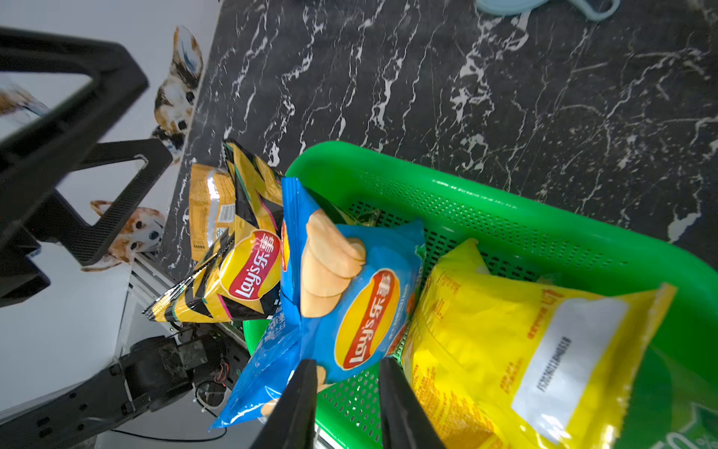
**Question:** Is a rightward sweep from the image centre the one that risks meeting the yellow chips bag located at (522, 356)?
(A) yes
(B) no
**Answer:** (A)

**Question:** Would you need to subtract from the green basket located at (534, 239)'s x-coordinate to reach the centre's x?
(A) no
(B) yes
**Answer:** (B)

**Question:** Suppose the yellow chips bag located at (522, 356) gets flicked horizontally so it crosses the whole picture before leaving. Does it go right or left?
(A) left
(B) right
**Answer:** (A)

